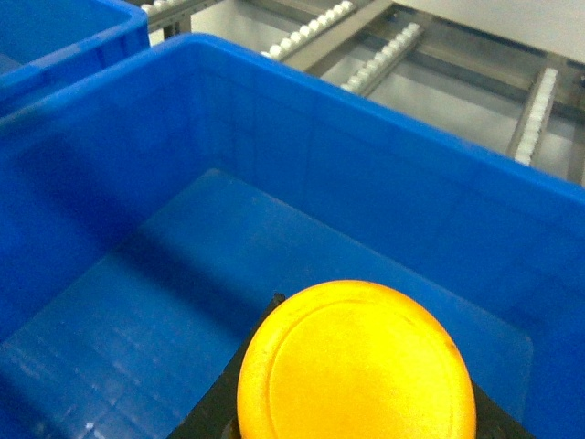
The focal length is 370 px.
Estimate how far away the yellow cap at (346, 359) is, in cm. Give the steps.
Real size: about 3.8 cm
Edges: (244, 359), (462, 359)
Size in the image = 462 - 244 = 218 px
Depth = focal length * real size / size in the image = 370 * 3.8 / 218 = 6.4 cm
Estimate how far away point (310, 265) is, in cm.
38.3
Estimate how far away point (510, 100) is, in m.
0.799
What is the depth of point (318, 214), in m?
0.406
